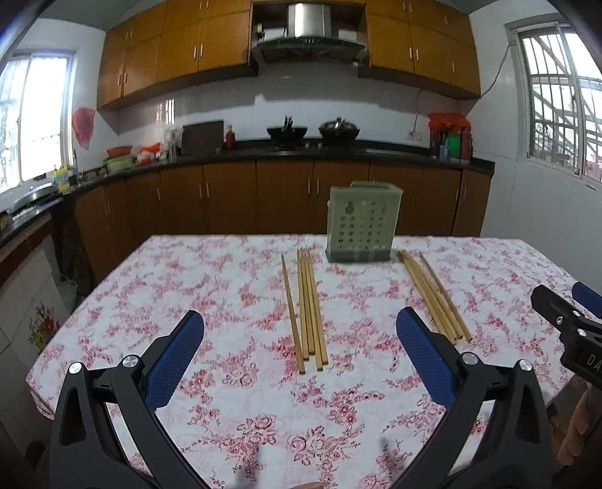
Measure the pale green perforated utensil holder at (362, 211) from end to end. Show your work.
True size ≈ 15.9 cm
Opposite edges: (362, 261), (366, 181)
Size in pixels = √((366 - 362)² + (261 - 181)²) = 80 px
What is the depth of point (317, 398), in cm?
19.7
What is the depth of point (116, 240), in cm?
141.9
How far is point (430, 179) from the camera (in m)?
1.491
